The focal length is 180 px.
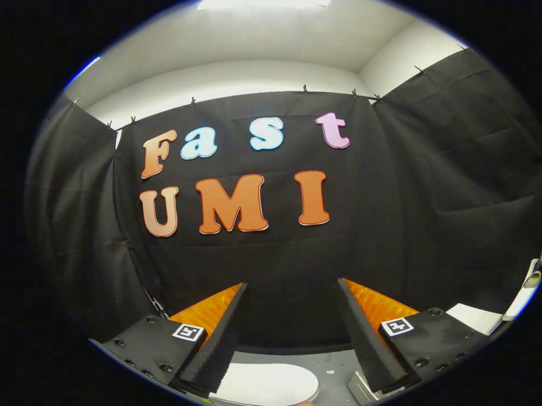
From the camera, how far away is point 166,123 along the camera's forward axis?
1067mm

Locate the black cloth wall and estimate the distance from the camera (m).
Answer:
(286, 265), 0.909 m

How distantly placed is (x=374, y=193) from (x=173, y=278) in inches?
53.54

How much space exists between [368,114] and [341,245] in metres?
1.075

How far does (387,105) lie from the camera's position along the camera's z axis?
3.514 ft

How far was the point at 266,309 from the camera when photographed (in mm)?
894

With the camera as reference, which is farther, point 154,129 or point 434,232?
point 154,129

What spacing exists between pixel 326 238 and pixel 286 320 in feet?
2.027

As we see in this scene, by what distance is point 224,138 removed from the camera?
1.011m

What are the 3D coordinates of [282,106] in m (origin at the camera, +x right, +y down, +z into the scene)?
(0.053, -0.728, 1.057)

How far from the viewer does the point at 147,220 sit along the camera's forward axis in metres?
0.986

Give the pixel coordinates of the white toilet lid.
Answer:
(269, 383)

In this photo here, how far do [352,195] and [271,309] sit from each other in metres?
0.877

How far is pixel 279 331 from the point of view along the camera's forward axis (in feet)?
2.905

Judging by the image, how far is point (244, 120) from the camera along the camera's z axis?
103.4cm

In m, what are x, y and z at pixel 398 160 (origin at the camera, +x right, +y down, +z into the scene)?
(0.811, -0.332, 0.963)

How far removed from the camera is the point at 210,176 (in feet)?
3.204

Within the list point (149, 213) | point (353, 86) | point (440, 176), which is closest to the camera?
point (440, 176)

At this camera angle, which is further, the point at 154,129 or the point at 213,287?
the point at 154,129

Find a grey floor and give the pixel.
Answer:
[331, 361]
